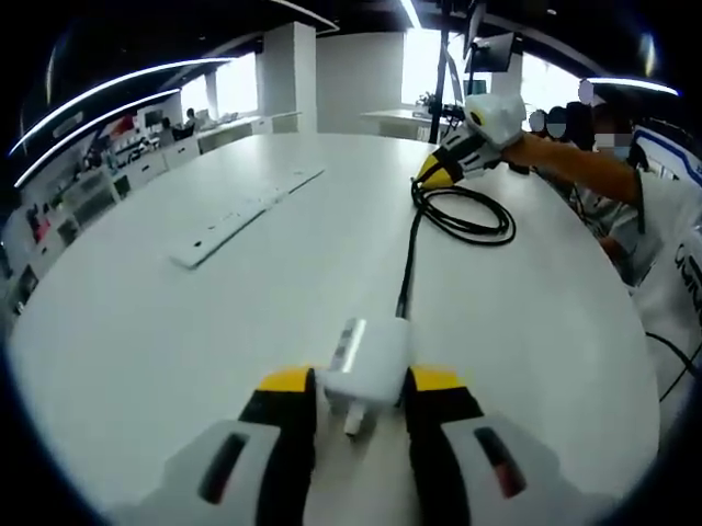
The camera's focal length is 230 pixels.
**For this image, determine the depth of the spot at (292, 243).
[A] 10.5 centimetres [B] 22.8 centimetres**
B

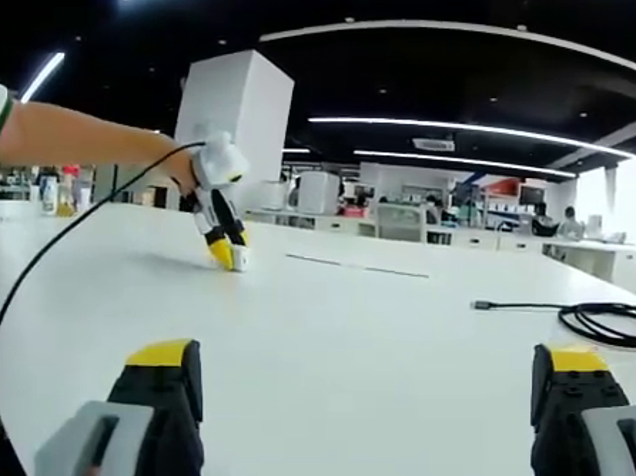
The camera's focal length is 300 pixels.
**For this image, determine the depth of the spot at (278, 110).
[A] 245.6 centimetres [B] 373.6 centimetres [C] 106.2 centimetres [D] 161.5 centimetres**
B

